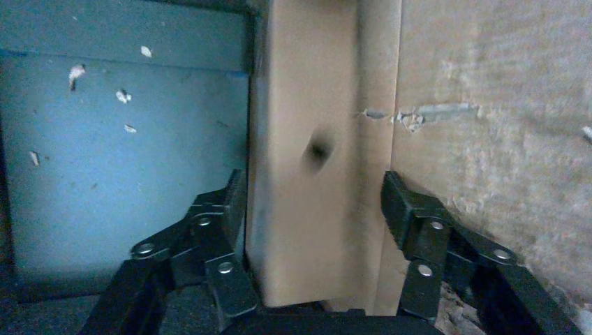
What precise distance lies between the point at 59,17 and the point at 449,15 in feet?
0.753

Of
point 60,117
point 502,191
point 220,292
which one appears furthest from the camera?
point 60,117

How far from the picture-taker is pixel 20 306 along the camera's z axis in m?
0.223

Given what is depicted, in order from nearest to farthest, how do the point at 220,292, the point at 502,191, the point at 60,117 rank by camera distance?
1. the point at 220,292
2. the point at 502,191
3. the point at 60,117

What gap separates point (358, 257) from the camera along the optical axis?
6.98 inches

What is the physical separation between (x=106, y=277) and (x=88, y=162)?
9.4 centimetres

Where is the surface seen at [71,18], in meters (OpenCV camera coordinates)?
(-0.147, -0.099, 0.196)

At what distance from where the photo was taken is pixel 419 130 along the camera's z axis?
0.144 m

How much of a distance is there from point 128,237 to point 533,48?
0.892ft

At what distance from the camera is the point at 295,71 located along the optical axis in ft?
0.544

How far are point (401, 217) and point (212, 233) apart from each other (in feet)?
0.247

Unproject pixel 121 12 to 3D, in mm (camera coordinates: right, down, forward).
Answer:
(-118, -106, 203)

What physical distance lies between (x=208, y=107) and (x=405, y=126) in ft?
0.499

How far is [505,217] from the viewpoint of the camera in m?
0.109

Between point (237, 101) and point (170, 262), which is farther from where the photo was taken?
point (237, 101)

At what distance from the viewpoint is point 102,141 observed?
0.723 ft

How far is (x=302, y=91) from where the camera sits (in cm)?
16.8

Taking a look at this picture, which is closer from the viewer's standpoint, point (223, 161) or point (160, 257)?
point (160, 257)

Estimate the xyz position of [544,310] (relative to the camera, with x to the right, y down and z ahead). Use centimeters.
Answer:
(6.3, 3.6, 7.7)

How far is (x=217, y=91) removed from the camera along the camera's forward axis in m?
0.235

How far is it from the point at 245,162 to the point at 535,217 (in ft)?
0.651

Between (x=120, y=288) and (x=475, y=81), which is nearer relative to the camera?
(x=120, y=288)

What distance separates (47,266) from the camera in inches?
8.96
